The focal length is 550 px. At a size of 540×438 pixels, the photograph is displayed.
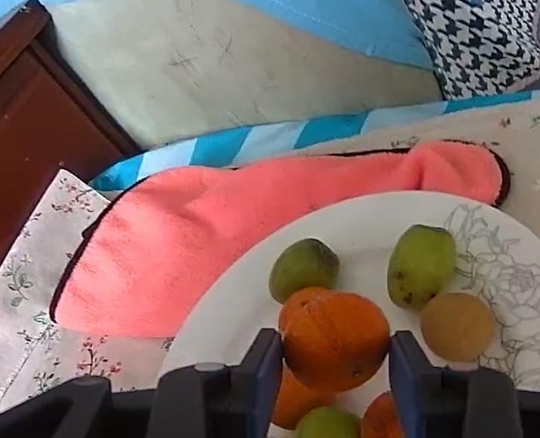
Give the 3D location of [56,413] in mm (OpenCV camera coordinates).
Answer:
(-36, 31, 82)

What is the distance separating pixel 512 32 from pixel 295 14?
0.23 metres

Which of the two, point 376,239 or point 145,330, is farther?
point 145,330

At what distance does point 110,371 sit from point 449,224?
22.4 cm

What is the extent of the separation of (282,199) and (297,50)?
0.372 ft

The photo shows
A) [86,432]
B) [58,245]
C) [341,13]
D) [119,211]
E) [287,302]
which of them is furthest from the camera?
[58,245]

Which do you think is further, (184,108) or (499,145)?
(184,108)

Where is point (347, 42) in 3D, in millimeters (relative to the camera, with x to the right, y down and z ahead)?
(48, -112, 335)

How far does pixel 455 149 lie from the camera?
0.882 feet

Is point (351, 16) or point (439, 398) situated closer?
point (439, 398)

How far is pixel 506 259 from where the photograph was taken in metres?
0.21

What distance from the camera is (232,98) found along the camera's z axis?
437 mm

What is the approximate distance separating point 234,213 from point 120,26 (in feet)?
0.68

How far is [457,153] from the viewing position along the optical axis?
26.7cm

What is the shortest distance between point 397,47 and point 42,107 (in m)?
0.33

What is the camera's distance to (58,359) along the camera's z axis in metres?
0.38

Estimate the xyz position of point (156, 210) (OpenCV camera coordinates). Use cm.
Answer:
(-7.5, -0.5, 35.9)

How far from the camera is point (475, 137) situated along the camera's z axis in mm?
288

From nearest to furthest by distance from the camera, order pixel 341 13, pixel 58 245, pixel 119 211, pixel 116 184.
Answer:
pixel 341 13, pixel 119 211, pixel 58 245, pixel 116 184

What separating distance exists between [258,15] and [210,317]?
0.639 feet

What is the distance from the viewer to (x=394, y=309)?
23.9 centimetres

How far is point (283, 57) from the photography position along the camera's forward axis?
14.60 inches

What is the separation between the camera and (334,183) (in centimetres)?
30.3
